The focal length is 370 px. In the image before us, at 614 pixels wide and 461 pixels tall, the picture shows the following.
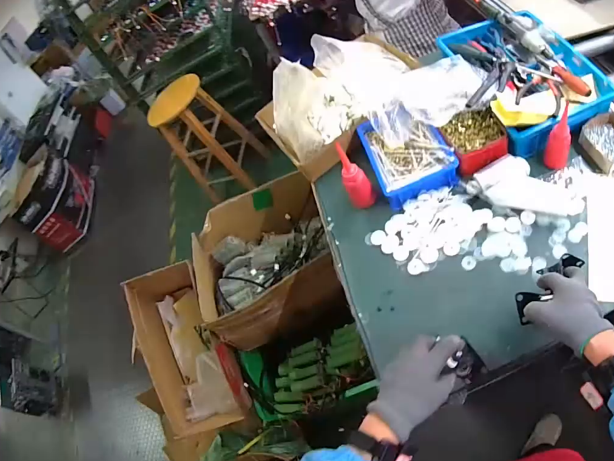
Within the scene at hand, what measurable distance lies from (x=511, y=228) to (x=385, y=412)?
1.312 feet

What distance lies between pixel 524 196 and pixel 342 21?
1.433m

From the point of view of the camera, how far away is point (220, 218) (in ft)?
3.561

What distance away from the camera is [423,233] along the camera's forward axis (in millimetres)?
660

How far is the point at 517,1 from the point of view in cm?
92.6

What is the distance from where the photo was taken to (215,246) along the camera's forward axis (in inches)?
44.55

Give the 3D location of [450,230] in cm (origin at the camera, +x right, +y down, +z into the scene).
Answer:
(25.8, 0.1, 63.7)

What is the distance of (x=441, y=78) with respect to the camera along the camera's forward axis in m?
0.696

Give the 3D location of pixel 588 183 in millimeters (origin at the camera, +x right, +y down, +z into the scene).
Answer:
(529, -89, 559)

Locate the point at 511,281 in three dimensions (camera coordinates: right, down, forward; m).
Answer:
(0.338, 0.091, 0.556)

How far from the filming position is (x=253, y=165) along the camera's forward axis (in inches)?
76.58

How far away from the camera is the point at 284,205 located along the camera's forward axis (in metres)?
1.182

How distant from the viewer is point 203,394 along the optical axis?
3.273ft

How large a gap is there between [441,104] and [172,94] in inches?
48.35

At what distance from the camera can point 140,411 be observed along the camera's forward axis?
162.7cm
